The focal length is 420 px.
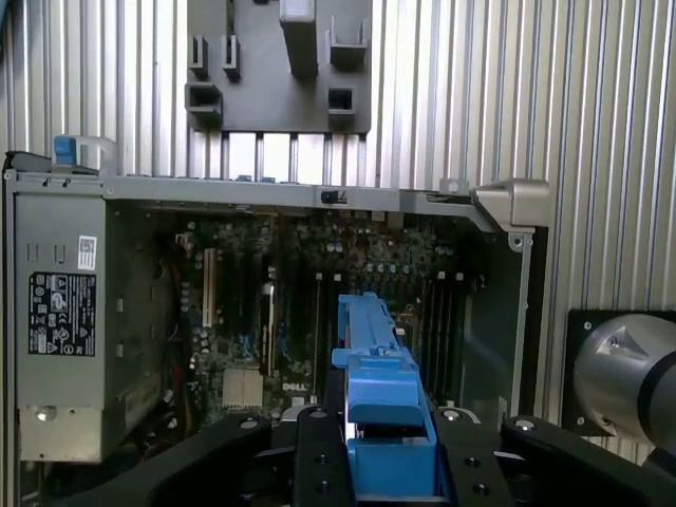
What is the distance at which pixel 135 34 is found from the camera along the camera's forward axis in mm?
464

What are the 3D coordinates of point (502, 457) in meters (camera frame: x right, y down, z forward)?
(0.043, 0.051, 0.107)

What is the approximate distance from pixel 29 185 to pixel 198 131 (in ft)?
0.669

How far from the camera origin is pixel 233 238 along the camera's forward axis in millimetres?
467

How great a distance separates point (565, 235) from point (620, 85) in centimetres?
19.2

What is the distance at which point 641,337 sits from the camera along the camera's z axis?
0.463m

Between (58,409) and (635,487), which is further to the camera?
(58,409)

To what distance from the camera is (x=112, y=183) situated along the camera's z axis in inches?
12.19

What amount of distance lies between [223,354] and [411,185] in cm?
29.2

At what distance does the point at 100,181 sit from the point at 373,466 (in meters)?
0.299

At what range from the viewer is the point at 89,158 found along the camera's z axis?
33.6 cm

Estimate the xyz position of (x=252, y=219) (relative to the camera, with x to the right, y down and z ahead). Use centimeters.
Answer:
(-9.4, -4.5, 46.6)

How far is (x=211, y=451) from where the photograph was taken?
0.311 ft

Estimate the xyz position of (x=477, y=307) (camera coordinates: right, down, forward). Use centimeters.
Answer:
(15.3, 5.3, 45.6)

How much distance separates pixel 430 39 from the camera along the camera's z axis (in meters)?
0.486

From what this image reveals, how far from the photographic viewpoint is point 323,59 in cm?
47.2

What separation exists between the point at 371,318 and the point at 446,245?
310 millimetres

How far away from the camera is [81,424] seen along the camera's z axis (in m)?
0.325

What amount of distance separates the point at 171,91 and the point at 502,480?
0.502 m

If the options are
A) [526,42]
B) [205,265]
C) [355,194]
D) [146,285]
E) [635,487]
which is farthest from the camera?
[526,42]

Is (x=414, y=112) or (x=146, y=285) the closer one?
(x=146, y=285)

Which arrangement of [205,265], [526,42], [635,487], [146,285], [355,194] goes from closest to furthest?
[635,487] < [355,194] < [146,285] < [205,265] < [526,42]

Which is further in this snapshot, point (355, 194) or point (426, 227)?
point (426, 227)
